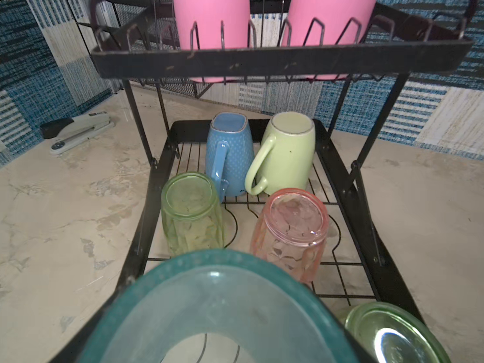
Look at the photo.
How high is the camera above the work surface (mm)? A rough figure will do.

302 mm

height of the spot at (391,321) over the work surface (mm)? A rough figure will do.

109 mm

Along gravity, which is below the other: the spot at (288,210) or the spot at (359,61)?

the spot at (288,210)

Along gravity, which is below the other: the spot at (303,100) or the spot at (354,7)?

the spot at (303,100)

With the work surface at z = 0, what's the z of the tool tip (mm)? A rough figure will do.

199 mm

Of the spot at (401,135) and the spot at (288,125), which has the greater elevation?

the spot at (288,125)

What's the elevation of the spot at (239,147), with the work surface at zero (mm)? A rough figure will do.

114 mm

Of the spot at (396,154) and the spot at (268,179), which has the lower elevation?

the spot at (396,154)

